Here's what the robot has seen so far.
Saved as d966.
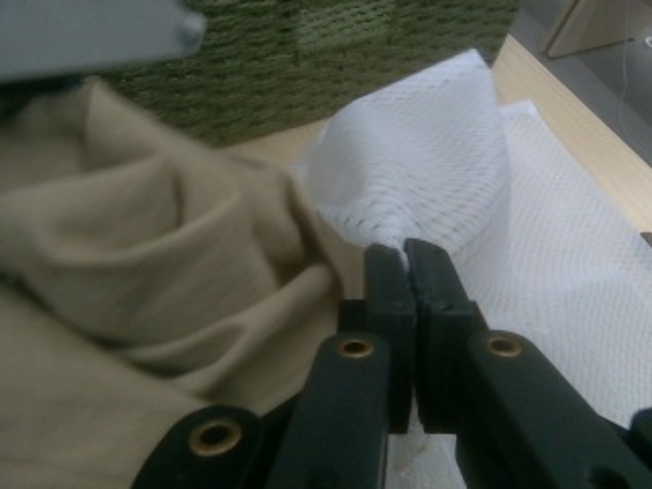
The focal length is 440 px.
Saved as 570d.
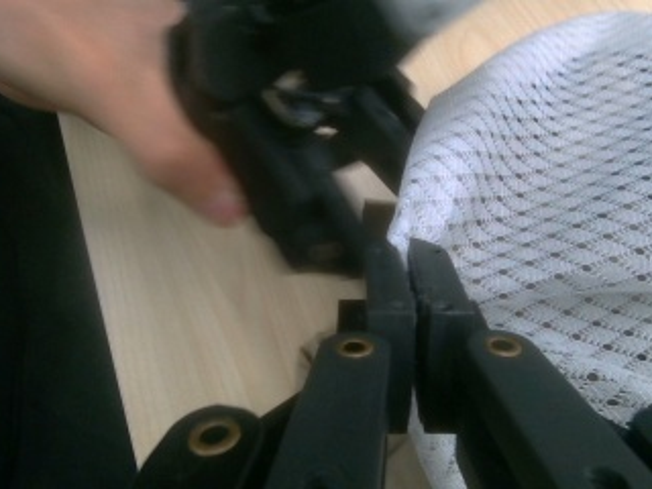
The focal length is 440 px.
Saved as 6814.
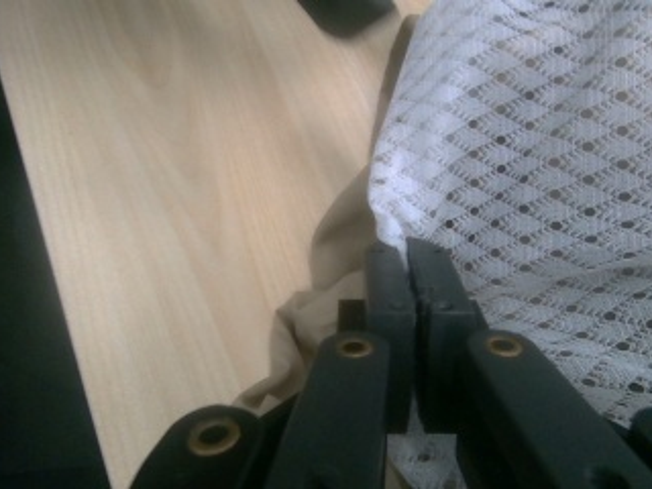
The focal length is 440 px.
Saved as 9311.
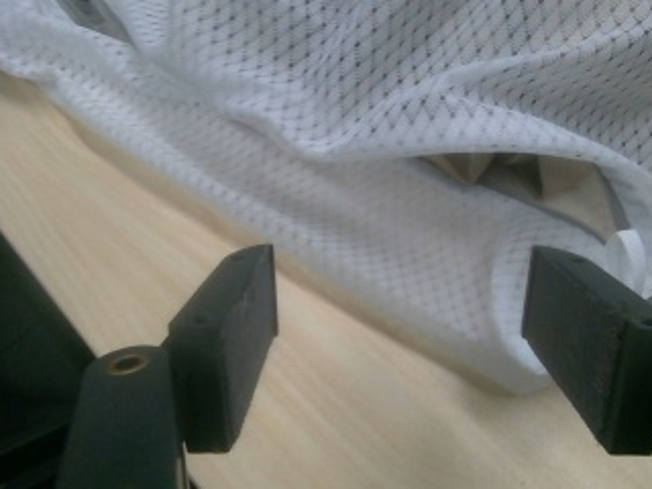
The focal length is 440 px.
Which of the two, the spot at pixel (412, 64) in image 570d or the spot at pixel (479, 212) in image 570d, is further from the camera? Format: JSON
{"estimate": "spot at pixel (412, 64) in image 570d"}
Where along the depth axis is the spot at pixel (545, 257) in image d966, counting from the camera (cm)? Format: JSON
{"estimate_cm": 30.9}
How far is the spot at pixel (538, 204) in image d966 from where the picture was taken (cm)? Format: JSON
{"estimate_cm": 33.2}
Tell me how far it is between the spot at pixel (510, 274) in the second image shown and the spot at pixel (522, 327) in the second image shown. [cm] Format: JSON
{"estimate_cm": 1.8}
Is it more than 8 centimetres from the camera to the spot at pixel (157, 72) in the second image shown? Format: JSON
{"estimate": true}
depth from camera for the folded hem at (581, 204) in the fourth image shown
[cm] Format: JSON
{"estimate_cm": 17.6}
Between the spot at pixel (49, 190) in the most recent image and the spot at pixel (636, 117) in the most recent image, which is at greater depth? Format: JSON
{"estimate": "spot at pixel (49, 190) in the most recent image"}
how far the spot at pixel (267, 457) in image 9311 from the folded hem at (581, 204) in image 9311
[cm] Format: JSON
{"estimate_cm": 15.6}
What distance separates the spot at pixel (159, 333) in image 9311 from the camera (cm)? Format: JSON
{"estimate_cm": 17.9}
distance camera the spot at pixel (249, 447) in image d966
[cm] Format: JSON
{"estimate_cm": 5.5}
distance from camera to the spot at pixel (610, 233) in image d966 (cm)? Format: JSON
{"estimate_cm": 32.0}
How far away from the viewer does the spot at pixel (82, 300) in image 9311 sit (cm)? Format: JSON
{"estimate_cm": 19.0}
